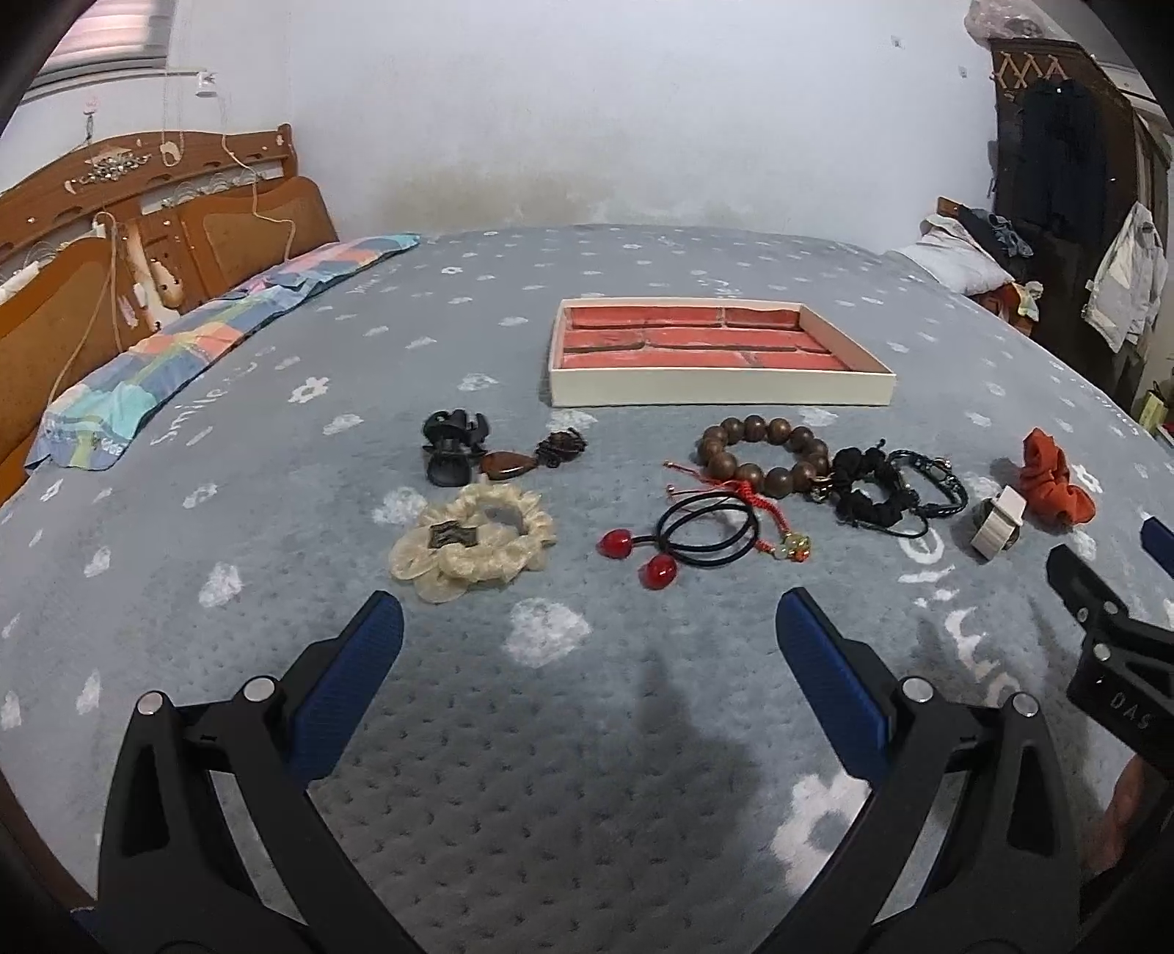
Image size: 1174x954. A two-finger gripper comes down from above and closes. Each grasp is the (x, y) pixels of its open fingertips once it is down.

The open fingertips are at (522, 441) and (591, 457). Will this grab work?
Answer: No

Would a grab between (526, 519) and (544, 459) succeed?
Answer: No

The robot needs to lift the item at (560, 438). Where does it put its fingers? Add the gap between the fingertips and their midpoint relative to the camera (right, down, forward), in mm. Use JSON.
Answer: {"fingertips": [[544, 428], [575, 473]], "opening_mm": 62, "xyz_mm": [-19, -14, 315]}

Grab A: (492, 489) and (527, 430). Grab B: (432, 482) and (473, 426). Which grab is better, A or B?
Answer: B

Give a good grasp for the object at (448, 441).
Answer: [[412, 462], [506, 440]]

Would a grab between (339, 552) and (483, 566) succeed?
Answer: No

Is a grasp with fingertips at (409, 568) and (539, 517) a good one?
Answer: No

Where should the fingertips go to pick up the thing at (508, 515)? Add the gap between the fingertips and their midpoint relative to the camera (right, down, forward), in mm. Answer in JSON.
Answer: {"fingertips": [[409, 526], [536, 577]], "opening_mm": 85, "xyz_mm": [-62, 43, 230]}

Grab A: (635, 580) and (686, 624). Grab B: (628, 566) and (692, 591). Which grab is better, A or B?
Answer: B

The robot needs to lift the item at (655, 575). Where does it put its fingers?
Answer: [[641, 556], [680, 599]]

